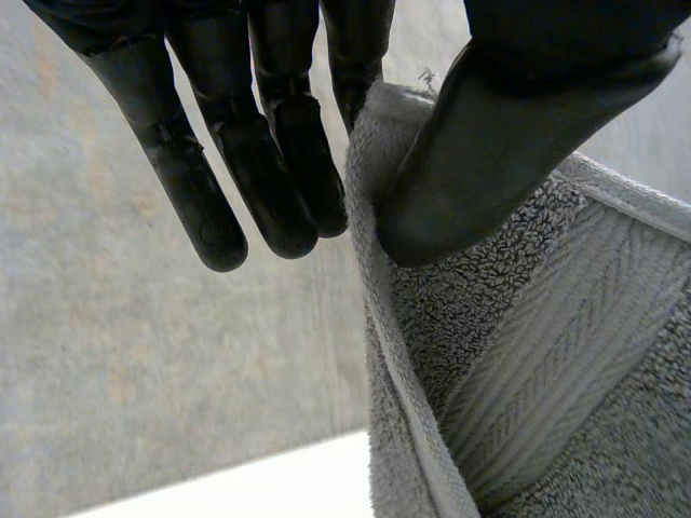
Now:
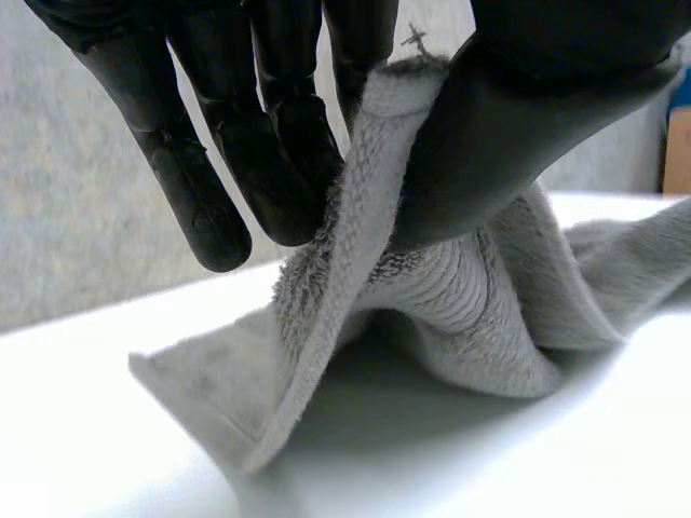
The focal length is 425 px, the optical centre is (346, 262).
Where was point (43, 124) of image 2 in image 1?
[146, 327]
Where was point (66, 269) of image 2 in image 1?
[145, 449]
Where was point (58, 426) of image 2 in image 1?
out of view
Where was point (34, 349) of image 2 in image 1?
out of view
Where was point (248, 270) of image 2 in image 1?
[304, 449]
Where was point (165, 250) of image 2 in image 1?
[231, 431]
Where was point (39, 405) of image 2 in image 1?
out of view
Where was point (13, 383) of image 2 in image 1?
out of view
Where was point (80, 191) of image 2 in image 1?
[166, 381]
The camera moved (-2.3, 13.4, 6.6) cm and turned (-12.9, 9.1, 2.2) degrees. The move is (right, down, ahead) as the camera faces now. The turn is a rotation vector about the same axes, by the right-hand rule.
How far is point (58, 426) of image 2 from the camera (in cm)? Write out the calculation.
Same point in image 1: out of view, so can't triangulate
Depth by eye ≈ 29.9 cm
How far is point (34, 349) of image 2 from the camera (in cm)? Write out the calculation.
Same point in image 1: out of view, so can't triangulate
Depth by eye ≈ 44.0 cm
